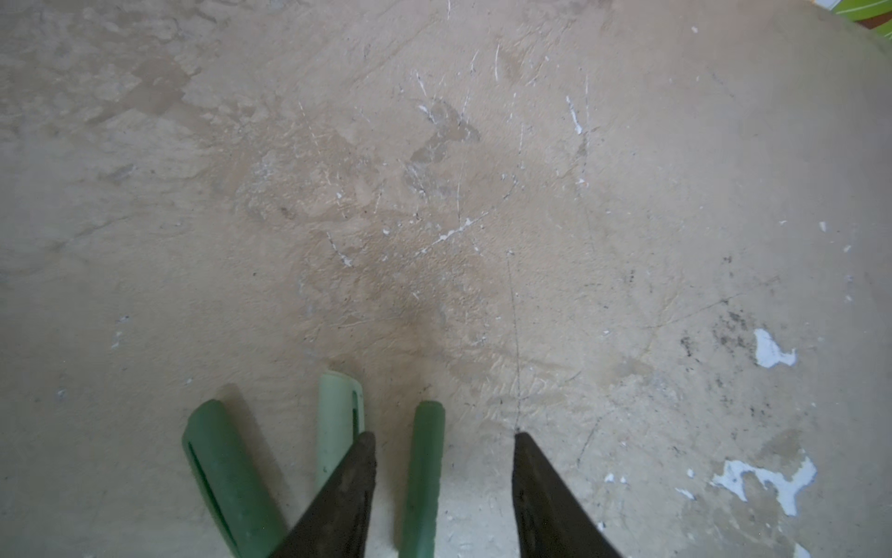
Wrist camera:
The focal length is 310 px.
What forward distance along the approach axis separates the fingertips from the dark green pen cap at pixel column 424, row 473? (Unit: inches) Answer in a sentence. Along the tool axis, the dark green pen cap at pixel column 424, row 473 sits beyond the tool tip by 0.5 inches.
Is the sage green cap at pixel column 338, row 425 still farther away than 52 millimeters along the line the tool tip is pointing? Nope.
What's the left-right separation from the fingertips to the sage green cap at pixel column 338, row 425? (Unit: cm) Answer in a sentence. Measured sideways from the fingers, the position of the sage green cap at pixel column 338, row 425 is 4.0 centimeters to the left.
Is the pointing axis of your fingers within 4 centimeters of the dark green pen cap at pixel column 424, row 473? Yep.
